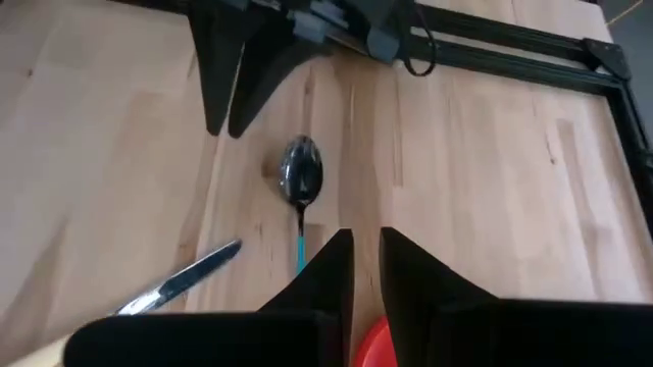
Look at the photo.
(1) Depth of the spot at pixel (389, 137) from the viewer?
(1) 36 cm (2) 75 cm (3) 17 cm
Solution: 1
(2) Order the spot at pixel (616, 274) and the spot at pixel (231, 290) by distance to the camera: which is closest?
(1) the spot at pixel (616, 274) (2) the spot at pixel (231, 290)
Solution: 2
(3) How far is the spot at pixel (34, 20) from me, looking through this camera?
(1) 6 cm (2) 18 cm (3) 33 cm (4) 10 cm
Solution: 3
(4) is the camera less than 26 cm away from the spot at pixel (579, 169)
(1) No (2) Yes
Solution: 1
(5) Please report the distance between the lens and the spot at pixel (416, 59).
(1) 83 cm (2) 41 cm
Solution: 2
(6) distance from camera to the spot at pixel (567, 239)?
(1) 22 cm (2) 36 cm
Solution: 2
